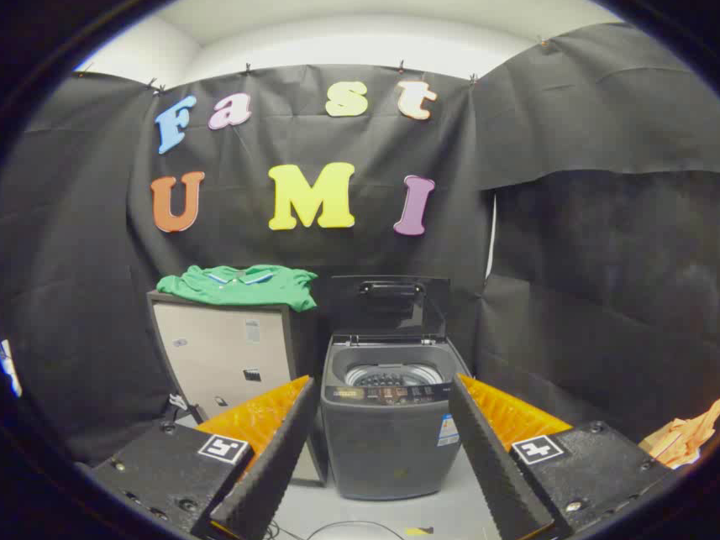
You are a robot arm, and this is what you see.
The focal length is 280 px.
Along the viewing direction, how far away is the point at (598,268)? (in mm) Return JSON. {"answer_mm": 605}
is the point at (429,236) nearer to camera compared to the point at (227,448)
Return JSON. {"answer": false}
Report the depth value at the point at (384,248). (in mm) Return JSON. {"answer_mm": 1198}
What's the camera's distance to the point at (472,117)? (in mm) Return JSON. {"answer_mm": 1049}
